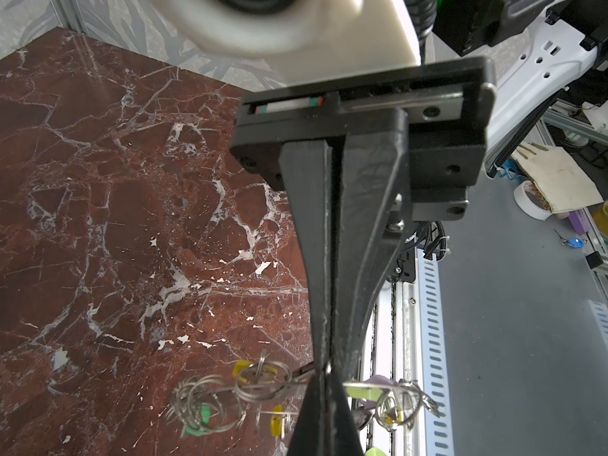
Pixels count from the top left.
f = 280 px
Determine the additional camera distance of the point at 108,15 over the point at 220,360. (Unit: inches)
12.1

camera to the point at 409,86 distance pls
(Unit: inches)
3.9

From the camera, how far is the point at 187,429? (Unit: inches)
12.0

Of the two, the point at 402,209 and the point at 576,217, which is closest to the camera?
point at 402,209

